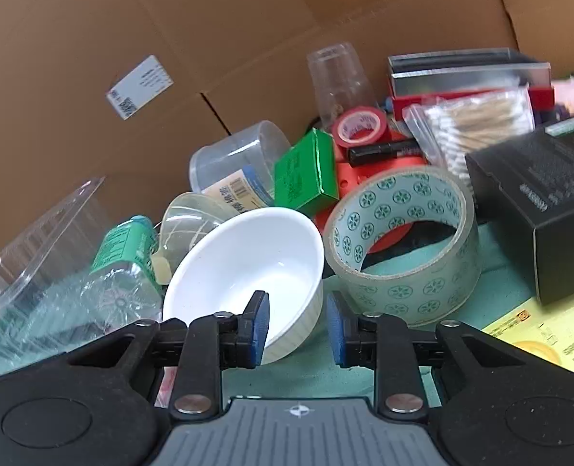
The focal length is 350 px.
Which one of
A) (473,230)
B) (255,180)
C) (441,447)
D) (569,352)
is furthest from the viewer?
(255,180)

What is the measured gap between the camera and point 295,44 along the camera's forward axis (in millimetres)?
317

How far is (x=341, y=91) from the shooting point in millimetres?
307

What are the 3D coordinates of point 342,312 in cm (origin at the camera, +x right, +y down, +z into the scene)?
(1.7, 2.4, 10.8)

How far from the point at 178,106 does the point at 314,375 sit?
0.31 m

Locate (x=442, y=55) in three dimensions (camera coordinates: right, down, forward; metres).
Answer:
(0.149, -0.169, 0.291)

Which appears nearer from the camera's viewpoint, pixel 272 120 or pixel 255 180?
pixel 255 180

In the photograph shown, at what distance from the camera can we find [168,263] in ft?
0.83

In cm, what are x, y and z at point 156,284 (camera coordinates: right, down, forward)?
(-9.8, 4.0, 25.9)

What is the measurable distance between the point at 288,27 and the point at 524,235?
11.27 inches

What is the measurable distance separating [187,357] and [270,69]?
1.057 feet

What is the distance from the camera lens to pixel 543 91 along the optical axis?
0.21 metres

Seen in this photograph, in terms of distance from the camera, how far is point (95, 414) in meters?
0.05

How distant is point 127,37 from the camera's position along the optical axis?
12.28 inches

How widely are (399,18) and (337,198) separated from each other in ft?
0.65

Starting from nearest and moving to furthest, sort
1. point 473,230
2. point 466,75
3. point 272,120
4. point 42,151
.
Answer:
point 473,230
point 466,75
point 272,120
point 42,151

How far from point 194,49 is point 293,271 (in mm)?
243

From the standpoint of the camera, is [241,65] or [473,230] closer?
[473,230]

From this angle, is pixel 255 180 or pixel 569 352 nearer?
pixel 569 352

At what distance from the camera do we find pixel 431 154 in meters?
0.23

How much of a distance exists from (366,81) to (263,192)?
13.9cm

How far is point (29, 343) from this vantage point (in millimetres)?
365

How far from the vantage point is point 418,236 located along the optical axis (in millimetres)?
238
